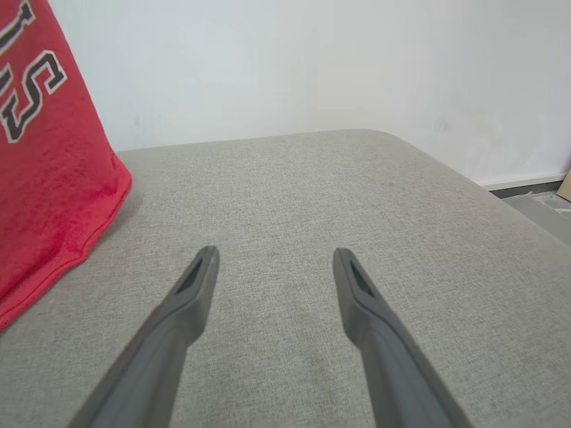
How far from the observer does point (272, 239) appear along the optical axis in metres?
0.239

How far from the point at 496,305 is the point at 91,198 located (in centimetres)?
31.2

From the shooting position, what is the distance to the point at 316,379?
0.159 metres

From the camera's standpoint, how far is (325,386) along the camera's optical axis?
0.156 m

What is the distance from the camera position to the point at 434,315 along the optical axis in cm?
19.2

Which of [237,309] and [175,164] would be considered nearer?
[237,309]

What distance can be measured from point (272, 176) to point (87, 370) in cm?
23.3

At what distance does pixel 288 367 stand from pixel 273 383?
12mm

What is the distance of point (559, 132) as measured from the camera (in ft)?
2.907

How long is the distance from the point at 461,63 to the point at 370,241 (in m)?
0.662

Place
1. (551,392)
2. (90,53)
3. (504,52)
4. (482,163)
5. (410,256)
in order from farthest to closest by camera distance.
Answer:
1. (482,163)
2. (504,52)
3. (90,53)
4. (410,256)
5. (551,392)

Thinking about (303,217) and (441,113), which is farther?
(441,113)

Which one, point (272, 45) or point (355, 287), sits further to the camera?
point (272, 45)

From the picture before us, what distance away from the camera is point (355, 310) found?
83mm

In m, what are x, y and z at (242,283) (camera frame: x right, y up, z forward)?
(-0.031, -0.049, 0.204)

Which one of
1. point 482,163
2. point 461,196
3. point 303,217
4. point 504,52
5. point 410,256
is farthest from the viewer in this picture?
point 482,163

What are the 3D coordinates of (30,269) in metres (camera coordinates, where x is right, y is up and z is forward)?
(-0.175, -0.038, 0.191)

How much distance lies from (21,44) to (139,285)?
16.7cm

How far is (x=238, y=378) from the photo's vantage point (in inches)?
6.19

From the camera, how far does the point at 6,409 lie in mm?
138

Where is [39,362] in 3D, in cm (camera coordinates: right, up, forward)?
(-13.9, -8.4, 15.6)

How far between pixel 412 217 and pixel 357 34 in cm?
47.4

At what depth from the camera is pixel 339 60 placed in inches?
23.60
